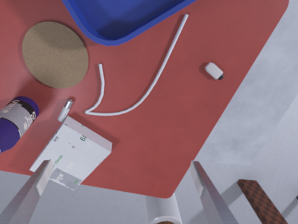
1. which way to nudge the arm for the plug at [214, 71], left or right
Right, I think.
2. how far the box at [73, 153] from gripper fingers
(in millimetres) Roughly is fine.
roughly 229 millimeters
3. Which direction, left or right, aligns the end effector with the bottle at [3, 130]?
left
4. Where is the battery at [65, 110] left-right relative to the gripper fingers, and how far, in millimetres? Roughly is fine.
Should be 102 millimeters left.
